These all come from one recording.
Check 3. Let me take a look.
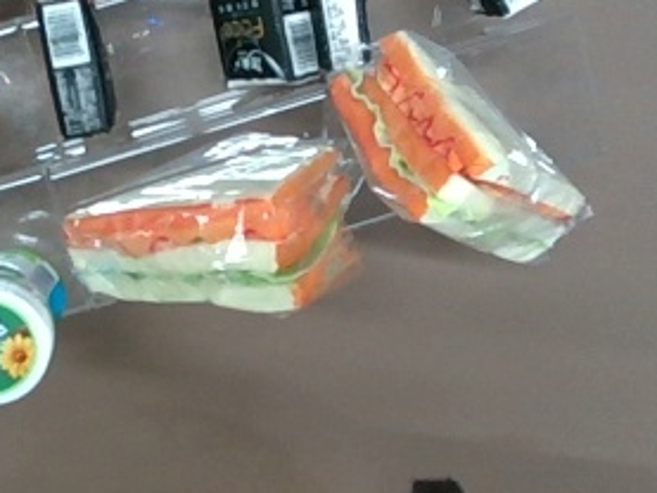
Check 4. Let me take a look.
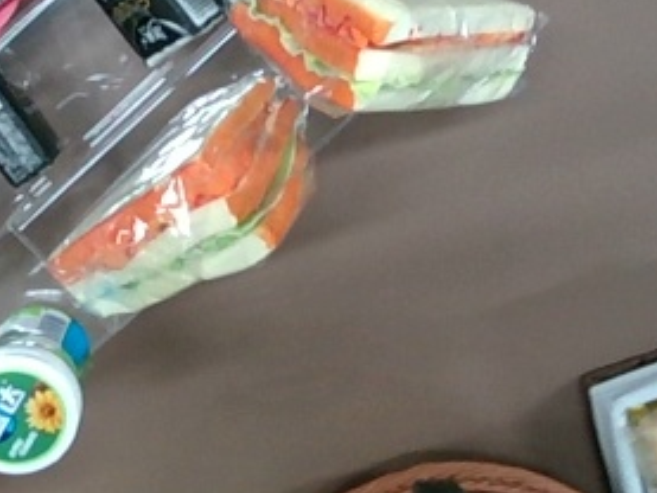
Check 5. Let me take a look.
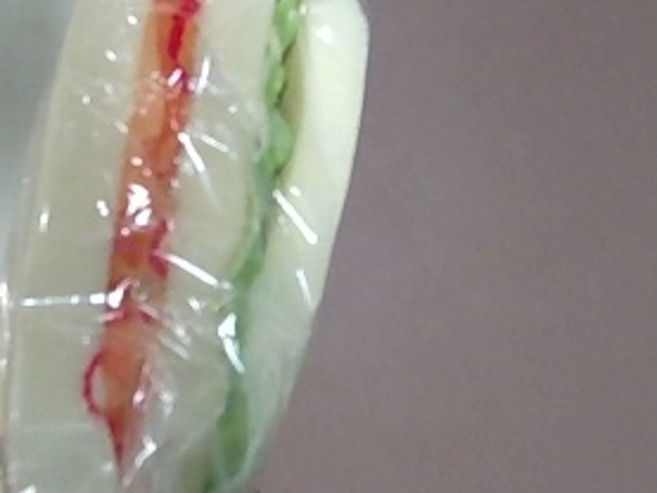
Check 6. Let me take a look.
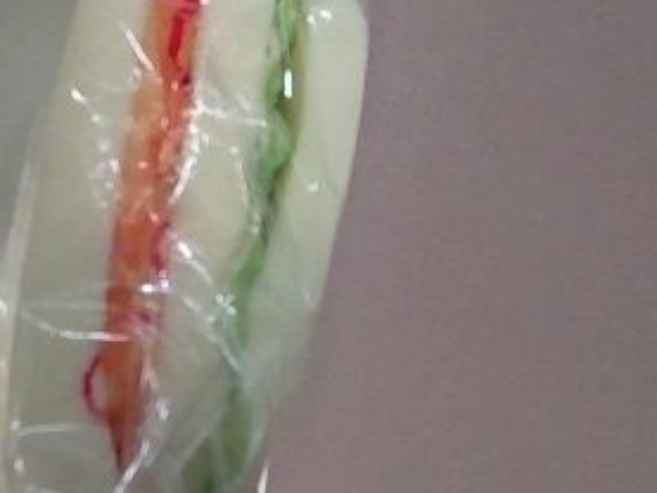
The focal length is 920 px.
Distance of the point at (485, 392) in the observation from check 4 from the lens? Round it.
27 inches
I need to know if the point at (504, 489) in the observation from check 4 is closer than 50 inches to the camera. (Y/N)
Y
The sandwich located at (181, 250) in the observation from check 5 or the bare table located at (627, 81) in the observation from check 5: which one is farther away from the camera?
The bare table
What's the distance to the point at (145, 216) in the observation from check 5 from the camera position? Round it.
5 inches
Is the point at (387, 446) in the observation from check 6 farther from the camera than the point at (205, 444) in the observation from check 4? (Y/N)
N
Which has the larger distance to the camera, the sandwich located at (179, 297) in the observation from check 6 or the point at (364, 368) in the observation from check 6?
The point at (364, 368) in the observation from check 6
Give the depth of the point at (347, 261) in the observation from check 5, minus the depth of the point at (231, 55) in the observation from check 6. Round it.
13 inches
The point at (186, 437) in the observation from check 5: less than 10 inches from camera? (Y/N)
Y
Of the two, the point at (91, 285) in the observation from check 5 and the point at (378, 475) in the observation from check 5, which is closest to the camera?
The point at (91, 285) in the observation from check 5
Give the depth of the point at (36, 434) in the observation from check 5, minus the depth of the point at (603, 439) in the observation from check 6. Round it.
-10 inches
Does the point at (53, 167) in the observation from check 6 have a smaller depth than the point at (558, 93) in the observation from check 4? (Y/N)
Y
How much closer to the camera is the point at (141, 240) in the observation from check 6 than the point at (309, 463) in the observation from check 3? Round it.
22 inches
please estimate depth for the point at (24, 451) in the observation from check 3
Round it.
25 inches
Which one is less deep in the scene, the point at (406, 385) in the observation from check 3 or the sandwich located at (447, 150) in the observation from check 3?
The sandwich located at (447, 150) in the observation from check 3
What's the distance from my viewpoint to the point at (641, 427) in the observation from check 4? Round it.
25 inches
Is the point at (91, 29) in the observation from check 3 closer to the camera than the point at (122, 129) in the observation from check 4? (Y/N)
Y
